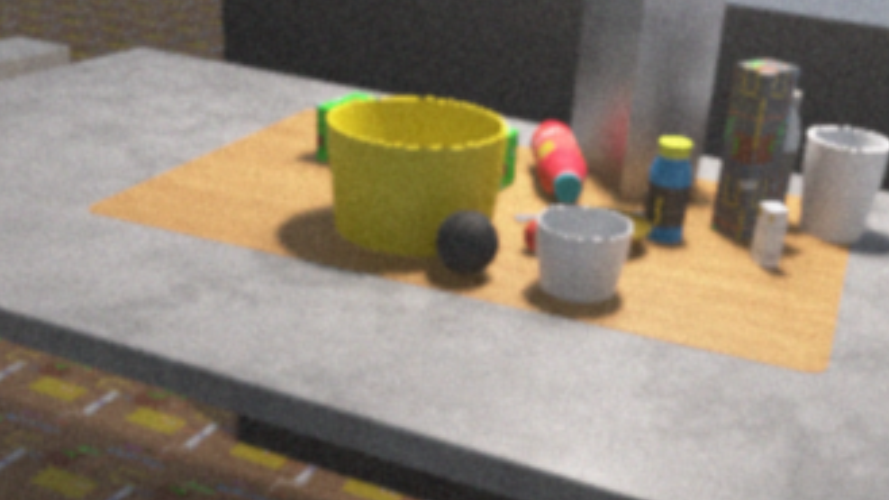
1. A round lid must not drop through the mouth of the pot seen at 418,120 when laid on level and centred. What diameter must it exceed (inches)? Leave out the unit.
6.3
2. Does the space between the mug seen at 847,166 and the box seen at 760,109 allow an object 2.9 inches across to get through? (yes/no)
No
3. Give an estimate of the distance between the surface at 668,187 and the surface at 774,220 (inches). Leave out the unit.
4.2
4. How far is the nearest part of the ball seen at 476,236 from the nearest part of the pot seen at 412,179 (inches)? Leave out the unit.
0.4
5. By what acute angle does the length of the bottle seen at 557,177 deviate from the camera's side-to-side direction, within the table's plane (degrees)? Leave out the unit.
89
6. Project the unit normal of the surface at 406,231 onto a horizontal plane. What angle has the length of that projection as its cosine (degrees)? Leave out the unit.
6
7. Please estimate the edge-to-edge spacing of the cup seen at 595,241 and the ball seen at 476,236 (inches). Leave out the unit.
1.3
